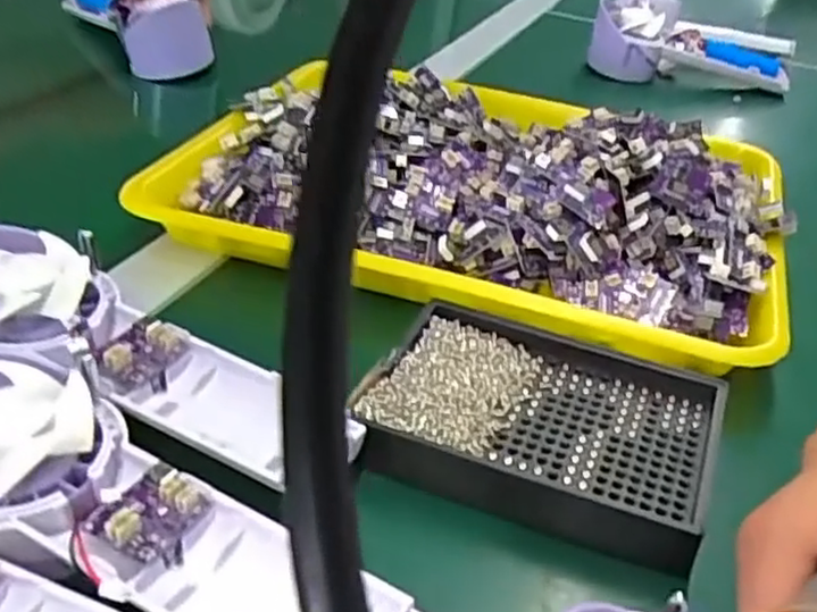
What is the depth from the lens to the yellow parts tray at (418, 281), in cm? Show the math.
Edge pixels: (122, 183), (791, 328)
Real span parallel to the image plane ≈ 39.6 cm
Apparent span = √((791 - 122)² + (328 - 183)²) = 685 px
Focal length ≈ 790 px
Distance = focal length × real span / apparent span = 790 × 39.6 / 685 = 45.7 cm
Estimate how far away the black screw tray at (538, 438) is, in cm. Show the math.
Edge pixels: (349, 393), (709, 495)
Real span parallel to the image plane ≈ 15.3 cm
Apparent span = √((709 - 349)² + (495 - 393)²) = 374 px
Distance = focal length × real span / apparent span = 790 × 15.3 / 374 = 32.3 cm
